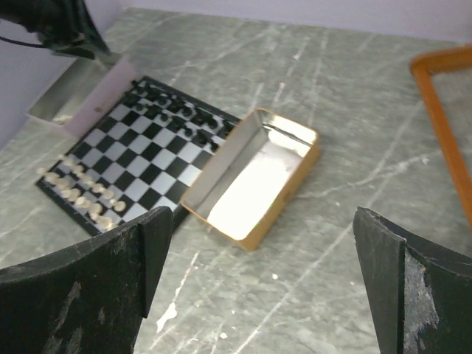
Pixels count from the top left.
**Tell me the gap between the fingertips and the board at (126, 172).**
44.5 cm

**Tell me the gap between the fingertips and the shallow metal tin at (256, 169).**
34.9 cm

